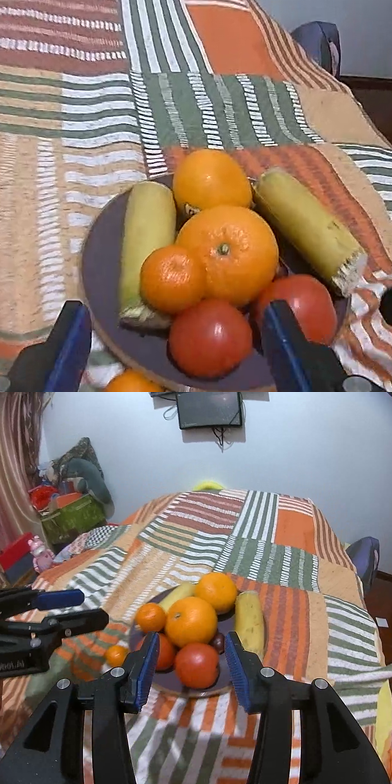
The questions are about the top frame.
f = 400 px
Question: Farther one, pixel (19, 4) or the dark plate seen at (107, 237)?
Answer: pixel (19, 4)

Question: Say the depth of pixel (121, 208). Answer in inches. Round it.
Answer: 12 inches

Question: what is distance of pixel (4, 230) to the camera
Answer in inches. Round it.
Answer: 11 inches

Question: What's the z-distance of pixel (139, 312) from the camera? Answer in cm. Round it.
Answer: 22 centimeters

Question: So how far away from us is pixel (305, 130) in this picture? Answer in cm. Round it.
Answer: 47 centimeters

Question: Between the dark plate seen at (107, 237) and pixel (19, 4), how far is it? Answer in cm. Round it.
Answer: 36 centimeters

